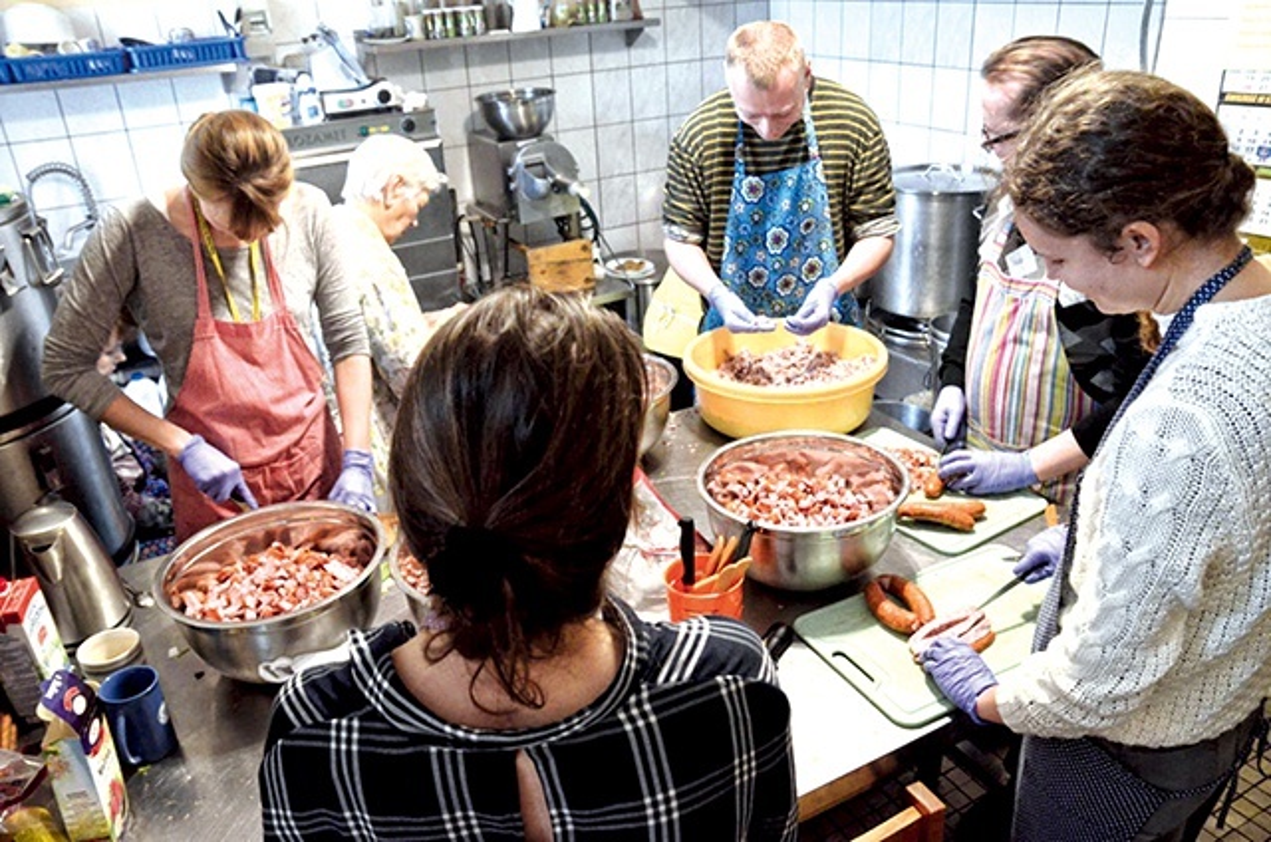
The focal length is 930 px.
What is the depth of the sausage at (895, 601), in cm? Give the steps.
Endpoints: (875, 575), (918, 630)
Actual size ≈ 12.4 cm
Size in the image = √((918 - 875)² + (630 - 575)²) = 70 px
Depth = focal length · actual size / size in the image = 930 · 12.4 / 70 = 164.7 cm
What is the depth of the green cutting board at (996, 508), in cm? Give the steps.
Endpoints: (860, 435), (1038, 516)
Actual size ≈ 40.6 cm
Size in the image = √((1038 - 860)² + (516 - 435)²) = 196 px
Depth = focal length · actual size / size in the image = 930 · 40.6 / 196 = 192.6 cm
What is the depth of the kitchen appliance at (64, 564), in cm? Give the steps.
Endpoints: (38, 505), (100, 632)
Actual size ≈ 25.8 cm
Size in the image = √((100 - 38)² + (632 - 505)²) = 141 px
Depth = focal length · actual size / size in the image = 930 · 25.8 / 141 = 170.2 cm
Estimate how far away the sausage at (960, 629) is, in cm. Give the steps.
Endpoints: (908, 644), (995, 632)
Actual size ≈ 15.2 cm
Size in the image = √((995 - 908)² + (644 - 632)²) = 88 px
Depth = focal length · actual size / size in the image = 930 · 15.2 / 88 = 160.6 cm
